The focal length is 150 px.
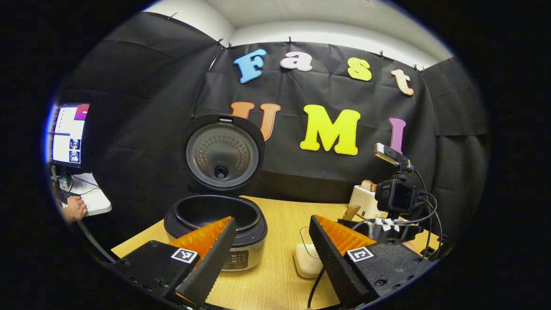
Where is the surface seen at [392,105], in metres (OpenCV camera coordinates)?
(0.736, -0.358, 0.658)

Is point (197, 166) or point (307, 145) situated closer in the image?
point (197, 166)

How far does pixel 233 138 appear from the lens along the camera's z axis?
0.344m

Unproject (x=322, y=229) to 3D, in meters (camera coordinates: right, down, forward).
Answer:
(0.039, 0.070, 0.103)

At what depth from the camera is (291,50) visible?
794mm

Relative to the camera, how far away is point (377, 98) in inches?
26.64

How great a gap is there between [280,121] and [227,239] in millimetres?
754

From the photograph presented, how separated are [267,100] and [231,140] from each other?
1.896 feet

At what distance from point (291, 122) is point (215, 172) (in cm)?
54.8

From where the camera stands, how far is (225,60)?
0.864 m

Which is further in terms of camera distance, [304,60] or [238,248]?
[304,60]

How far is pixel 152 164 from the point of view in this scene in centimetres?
62.7

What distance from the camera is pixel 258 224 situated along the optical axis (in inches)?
10.35

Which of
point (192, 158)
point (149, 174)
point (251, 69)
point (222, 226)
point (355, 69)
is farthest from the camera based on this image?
point (251, 69)

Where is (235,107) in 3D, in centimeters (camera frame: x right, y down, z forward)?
(-24.2, -32.9, 83.8)

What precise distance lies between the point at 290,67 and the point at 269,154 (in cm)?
64.4

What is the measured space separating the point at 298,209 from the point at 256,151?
1.473 ft

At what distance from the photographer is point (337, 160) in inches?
28.91

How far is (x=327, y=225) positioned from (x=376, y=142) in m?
0.790

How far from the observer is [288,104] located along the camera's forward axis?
79.0 centimetres

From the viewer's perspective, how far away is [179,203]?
0.258 metres

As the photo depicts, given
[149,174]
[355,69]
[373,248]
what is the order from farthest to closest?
[355,69]
[149,174]
[373,248]

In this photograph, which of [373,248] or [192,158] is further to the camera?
[192,158]
